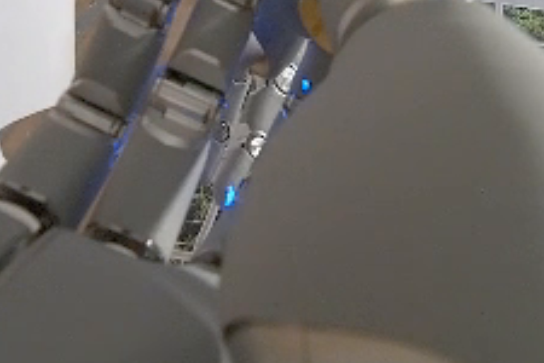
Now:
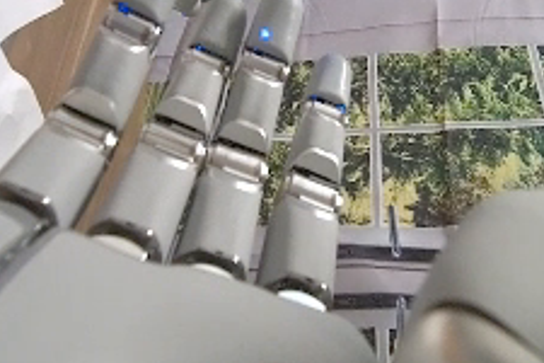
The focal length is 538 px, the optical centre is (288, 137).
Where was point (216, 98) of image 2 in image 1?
moved
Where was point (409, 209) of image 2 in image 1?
out of view
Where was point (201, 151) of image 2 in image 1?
moved
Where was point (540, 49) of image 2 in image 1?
hidden
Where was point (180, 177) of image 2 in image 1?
moved
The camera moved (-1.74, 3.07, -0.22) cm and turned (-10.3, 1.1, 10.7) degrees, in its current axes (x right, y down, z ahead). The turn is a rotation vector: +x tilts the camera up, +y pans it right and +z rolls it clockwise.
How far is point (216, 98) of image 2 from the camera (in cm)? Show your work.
Match in image 1: it moved, so can't triangulate
Depth ≈ 13.5 cm
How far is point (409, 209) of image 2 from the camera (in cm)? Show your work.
Match in image 1: out of view, so can't triangulate
Depth ≈ 57.0 cm
